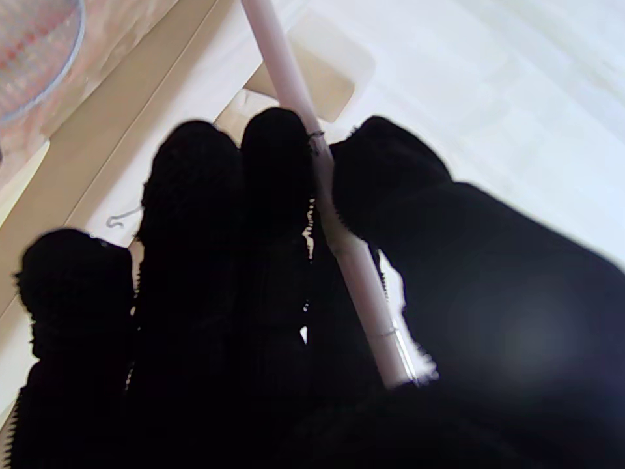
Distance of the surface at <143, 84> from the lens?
423 millimeters.
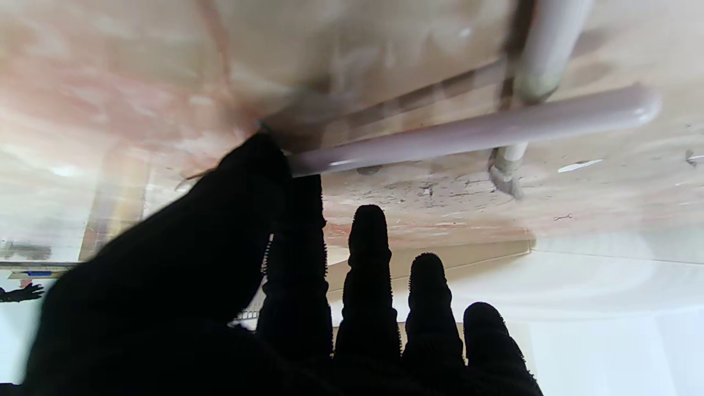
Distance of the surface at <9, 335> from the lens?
2146 millimeters.
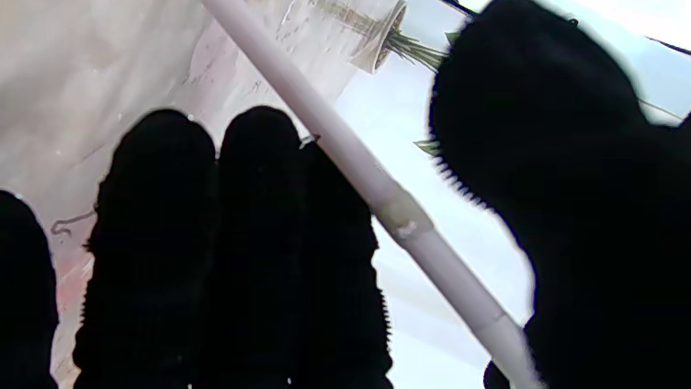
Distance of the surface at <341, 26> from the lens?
443 millimeters.
